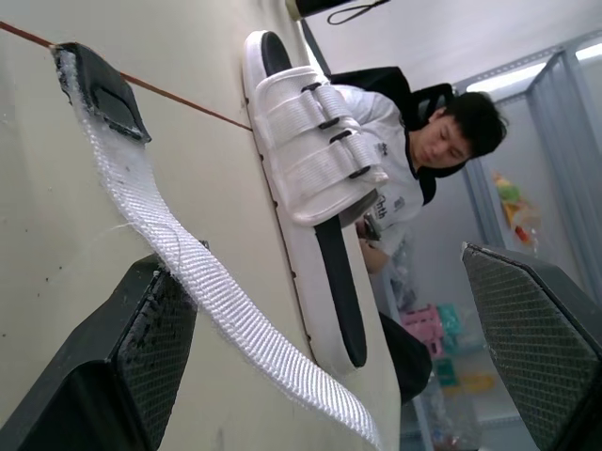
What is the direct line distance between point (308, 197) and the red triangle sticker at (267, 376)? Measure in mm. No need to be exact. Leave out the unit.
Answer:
not in this picture
